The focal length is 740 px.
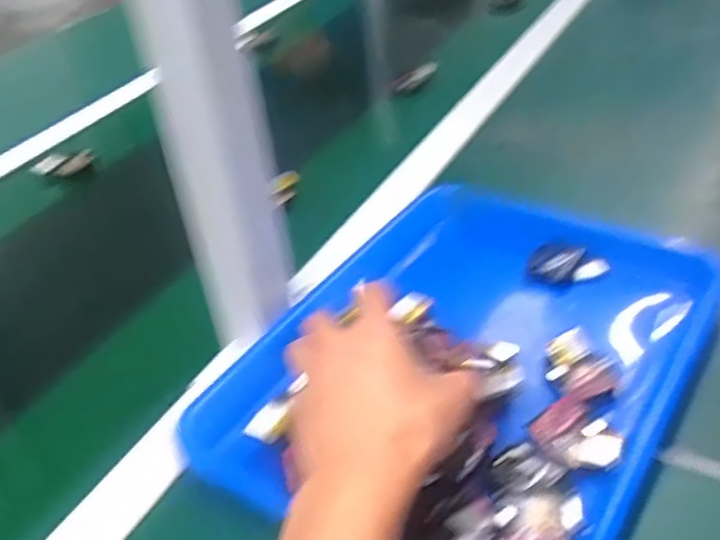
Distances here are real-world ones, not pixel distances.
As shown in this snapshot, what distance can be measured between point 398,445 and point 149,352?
0.337 metres

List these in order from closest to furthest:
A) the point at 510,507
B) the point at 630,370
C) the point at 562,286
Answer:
the point at 510,507
the point at 630,370
the point at 562,286

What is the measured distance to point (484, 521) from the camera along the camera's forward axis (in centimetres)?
37.7

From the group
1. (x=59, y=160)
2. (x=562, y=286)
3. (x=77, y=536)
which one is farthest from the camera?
(x=59, y=160)

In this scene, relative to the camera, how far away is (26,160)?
30.26 inches

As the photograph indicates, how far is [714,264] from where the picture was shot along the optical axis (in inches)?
20.57

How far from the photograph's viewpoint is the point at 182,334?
610 mm

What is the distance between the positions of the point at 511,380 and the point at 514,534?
10.1 centimetres

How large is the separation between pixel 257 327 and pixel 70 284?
0.415m

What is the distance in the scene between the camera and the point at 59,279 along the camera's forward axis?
0.820m

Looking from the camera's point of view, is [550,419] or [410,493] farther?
[550,419]

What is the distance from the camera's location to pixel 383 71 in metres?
1.518

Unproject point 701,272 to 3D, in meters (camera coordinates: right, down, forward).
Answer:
(0.240, 0.002, 0.517)

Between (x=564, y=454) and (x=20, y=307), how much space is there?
0.632m

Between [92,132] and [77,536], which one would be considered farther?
[92,132]

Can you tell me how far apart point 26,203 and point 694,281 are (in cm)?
64.9

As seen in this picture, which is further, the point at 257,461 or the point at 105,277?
the point at 105,277

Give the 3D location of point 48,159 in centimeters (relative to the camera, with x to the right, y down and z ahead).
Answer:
(-32.9, -11.7, 77.5)

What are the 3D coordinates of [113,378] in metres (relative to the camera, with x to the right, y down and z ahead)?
(-0.191, 0.084, 0.574)

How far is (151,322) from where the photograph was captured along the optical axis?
1.963 feet

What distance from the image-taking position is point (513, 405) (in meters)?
0.450

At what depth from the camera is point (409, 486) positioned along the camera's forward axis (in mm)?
296

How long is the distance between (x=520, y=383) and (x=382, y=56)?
1160mm
